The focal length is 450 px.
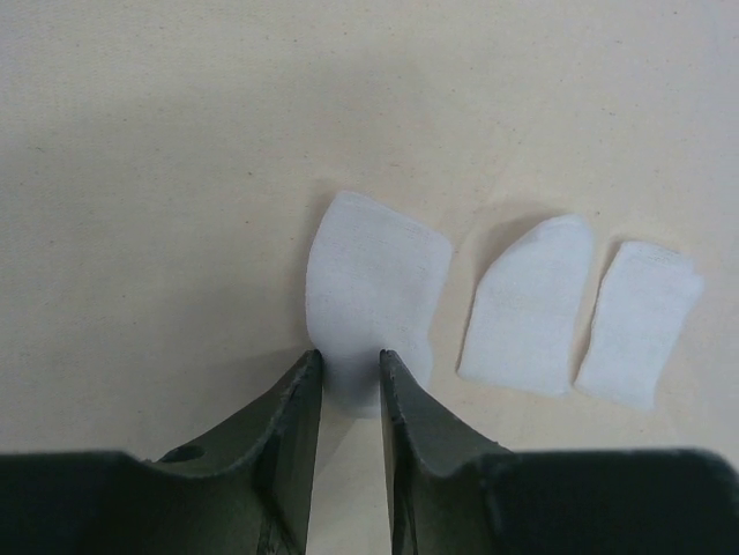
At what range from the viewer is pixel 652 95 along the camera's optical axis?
17.6cm

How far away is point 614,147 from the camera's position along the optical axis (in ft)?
0.571

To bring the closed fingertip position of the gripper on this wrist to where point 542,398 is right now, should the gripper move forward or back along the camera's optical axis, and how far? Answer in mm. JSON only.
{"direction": "forward", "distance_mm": 36}

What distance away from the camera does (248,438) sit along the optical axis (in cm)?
7.9

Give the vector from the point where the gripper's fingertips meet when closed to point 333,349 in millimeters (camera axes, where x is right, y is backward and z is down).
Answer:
(-6, -1, -2)

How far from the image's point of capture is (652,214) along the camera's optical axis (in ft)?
0.612

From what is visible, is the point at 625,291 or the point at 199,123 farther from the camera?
the point at 625,291

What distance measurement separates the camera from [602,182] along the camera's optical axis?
6.89 inches

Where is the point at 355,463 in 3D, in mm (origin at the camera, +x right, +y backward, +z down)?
(-8, -161, 65)

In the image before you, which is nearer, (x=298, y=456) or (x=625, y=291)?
(x=298, y=456)

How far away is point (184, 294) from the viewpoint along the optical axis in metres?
0.132

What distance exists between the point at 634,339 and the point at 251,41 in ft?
0.608

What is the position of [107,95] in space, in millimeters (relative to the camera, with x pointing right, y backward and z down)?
(-71, -117, -49)

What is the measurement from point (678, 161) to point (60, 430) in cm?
24.3

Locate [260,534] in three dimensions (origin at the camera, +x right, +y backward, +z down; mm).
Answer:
(-17, -66, 37)

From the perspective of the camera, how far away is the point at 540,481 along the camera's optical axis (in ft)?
0.107

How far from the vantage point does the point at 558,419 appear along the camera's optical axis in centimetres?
19.0

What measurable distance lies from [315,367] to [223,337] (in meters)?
0.031

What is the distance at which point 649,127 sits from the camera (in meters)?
0.178

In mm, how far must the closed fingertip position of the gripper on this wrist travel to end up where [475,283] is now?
52

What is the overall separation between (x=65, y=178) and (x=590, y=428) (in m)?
0.214

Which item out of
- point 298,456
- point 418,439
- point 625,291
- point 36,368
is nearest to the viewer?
point 418,439

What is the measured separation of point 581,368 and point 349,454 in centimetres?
10.1

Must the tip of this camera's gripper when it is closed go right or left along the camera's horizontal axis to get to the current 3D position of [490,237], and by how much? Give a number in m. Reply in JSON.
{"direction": "right", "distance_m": 0.049}

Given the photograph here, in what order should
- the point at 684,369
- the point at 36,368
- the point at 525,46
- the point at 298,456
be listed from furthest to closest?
the point at 684,369 > the point at 525,46 > the point at 36,368 > the point at 298,456

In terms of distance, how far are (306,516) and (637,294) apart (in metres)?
0.157

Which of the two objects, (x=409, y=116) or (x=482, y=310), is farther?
(x=482, y=310)
